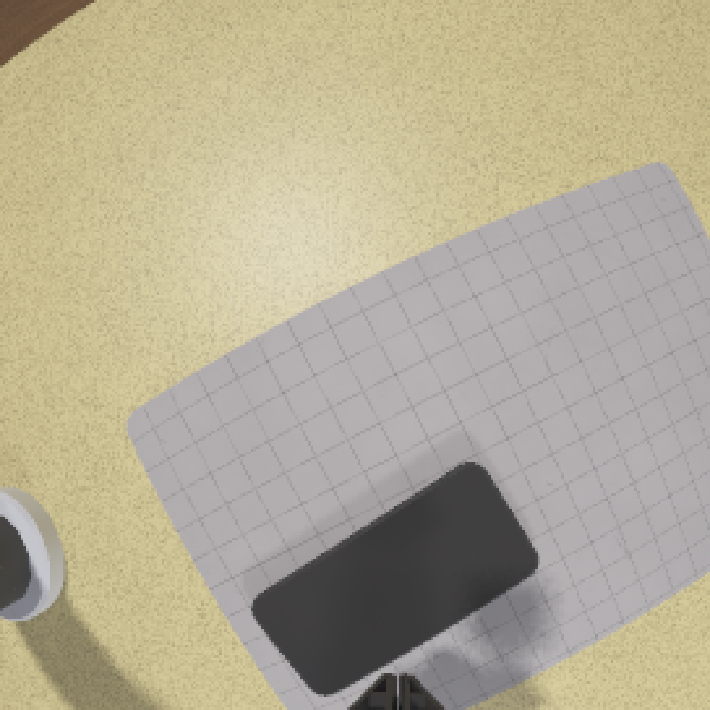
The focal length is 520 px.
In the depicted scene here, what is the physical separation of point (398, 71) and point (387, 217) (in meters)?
0.106

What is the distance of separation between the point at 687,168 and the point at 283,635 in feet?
1.289

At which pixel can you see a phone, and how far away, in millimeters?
(398, 580), 261 millimeters

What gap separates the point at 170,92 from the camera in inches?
12.31

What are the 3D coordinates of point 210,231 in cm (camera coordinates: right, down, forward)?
(-8.6, -7.6, 29.8)

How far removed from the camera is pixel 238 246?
0.296 m

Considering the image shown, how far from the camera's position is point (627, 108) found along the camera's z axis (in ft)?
0.958

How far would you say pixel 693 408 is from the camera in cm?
26.8

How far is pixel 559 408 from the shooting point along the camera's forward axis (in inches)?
10.77

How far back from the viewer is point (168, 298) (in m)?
0.296

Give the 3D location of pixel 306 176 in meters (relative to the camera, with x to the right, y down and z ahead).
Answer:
(-0.030, -0.107, 0.298)

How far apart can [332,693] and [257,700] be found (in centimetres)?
5.3

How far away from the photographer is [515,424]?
27.4cm

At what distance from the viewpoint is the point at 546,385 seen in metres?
0.275

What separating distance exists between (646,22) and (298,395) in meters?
0.376
